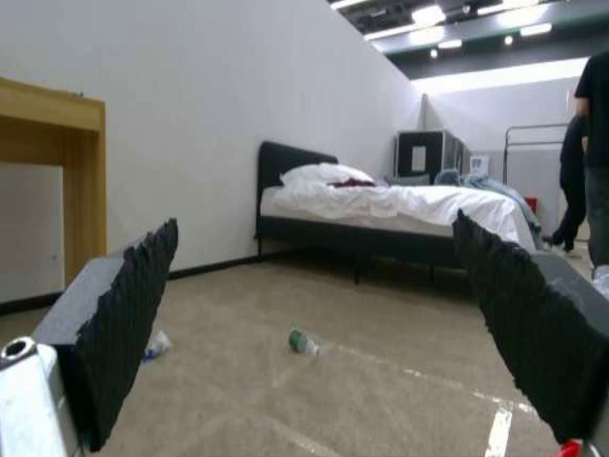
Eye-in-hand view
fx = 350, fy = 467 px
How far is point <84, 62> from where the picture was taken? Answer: 1893 mm.
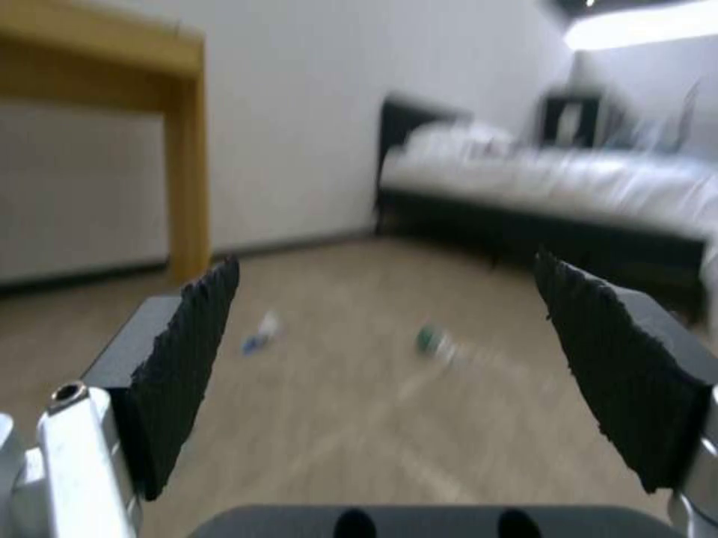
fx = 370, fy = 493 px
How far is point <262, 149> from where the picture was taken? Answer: 2138 mm.
